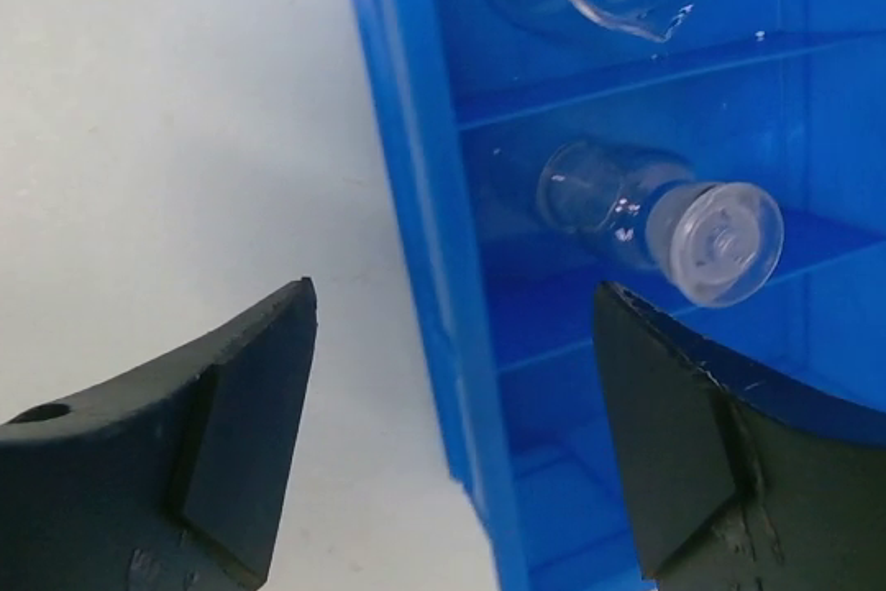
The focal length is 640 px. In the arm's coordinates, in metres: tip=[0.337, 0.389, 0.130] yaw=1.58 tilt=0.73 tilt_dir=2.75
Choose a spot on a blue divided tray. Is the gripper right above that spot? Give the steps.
Blue divided tray: at (812, 79)
Going straight down, the gripper lands at: (359, 202)
Error right in the image ≈ 0.190 m
Error up in the image ≈ 0.046 m
Image right, in the arm's axes = (cos(yaw), sin(yaw)) = (cos(1.58), sin(1.58)) = (-0.009, 1.000)
Image up, in the arm's axes = (-sin(yaw), cos(yaw)) = (-1.000, -0.009)
Move = error right · image right + error up · image up = 0.190 · (-0.009, 1.000) + 0.046 · (-1.000, -0.009) = (-0.048, 0.190) m
New position = tip + move = (0.337, 0.389) + (-0.048, 0.190) = (0.289, 0.579) m
Length of the move = √((-0.048)² + 0.190²) = 0.196 m
Lined up (within 0.02 m)? 0.196 ≥ 0.02, so no
